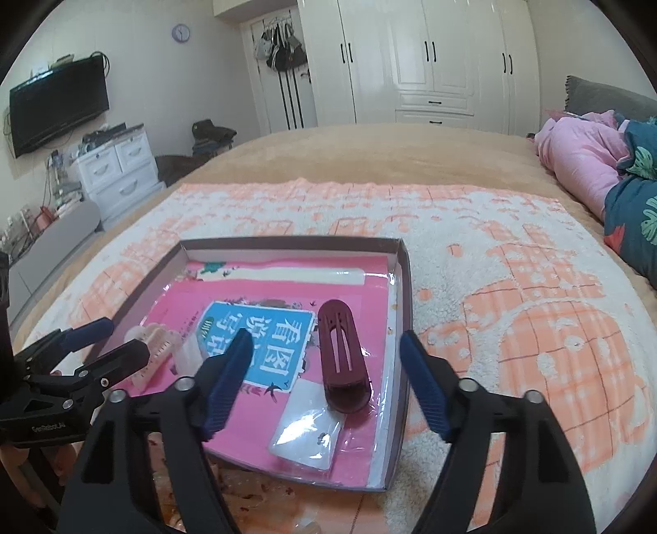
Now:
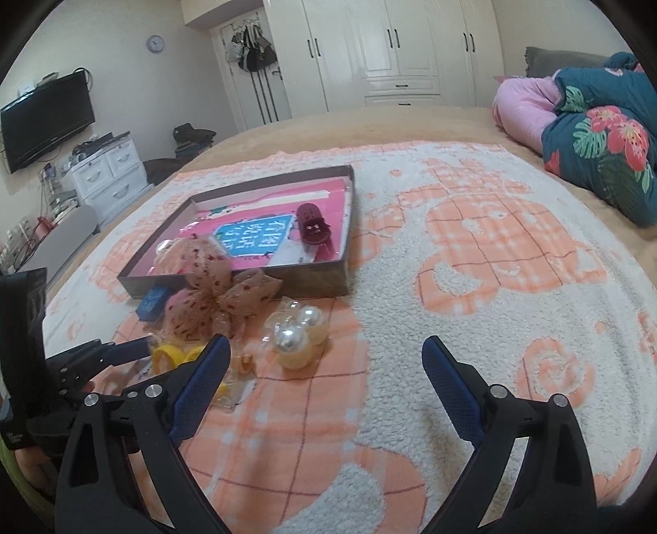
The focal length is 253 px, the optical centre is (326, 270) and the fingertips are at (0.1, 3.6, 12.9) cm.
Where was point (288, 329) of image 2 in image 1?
out of view
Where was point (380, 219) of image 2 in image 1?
[439, 351]
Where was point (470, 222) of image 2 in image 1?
[546, 360]
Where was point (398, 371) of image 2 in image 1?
out of view
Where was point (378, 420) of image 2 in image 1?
out of view
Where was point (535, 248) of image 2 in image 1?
[602, 401]
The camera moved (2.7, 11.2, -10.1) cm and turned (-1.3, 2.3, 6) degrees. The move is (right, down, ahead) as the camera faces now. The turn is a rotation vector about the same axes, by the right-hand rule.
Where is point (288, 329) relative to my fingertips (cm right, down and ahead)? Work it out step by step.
Match in image 1: out of view, so can't triangulate
Depth ≈ 16.1 cm
Right of the camera = (x − centre x) × depth / focal length = (288 − 326) × 16.1 / 253 = -2.4 cm
Down from the camera = (y − centre y) × depth / focal length = (329 − 270) × 16.1 / 253 = 3.8 cm
From the fingertips = (right, down, depth) − fingertips = (-2.4, 3.8, 16.1) − (0.1, 3.6, 12.9) = (-2.5, 0.2, 3.2) cm
Is that point where the fingertips would close? no
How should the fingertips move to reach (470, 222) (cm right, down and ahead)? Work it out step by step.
Match in image 1: (546, 360)
Lens distortion: too large to triangulate
Depth ≈ 25.4 cm
Right of the camera ≈ 16.7 cm
Down from the camera ≈ -5.5 cm
From the fingertips = (right, down, depth) − fingertips = (16.7, -5.5, 25.4) − (0.1, 3.6, 12.9) = (16.6, -9.1, 12.5) cm
Is that point where the fingertips would close? no
